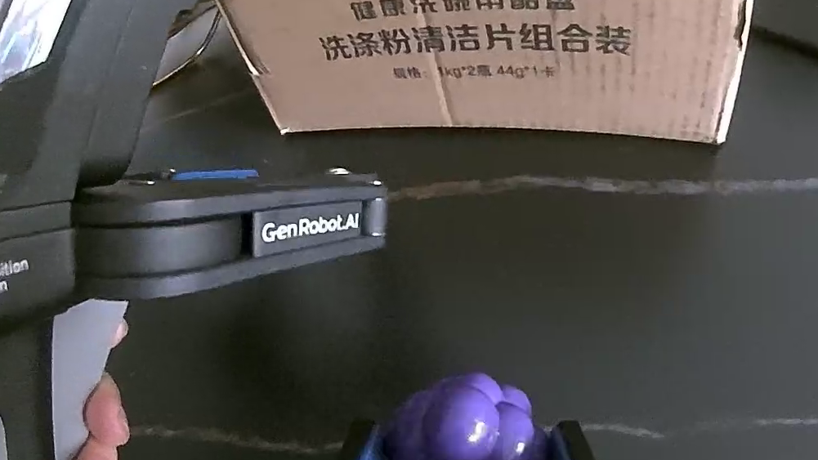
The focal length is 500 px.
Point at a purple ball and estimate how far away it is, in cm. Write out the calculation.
Pixel: (459, 417)
Edge pixels: (423, 424), (498, 424)
Apparent size = 498 - 423 = 75 px
True size ~ 1.5 cm
Distance from the camera = focal length * true size / apparent size = 500 * 1.5 / 75 = 10.0 cm
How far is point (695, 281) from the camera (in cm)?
16.9
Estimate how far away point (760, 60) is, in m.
0.24
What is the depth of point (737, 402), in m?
0.14
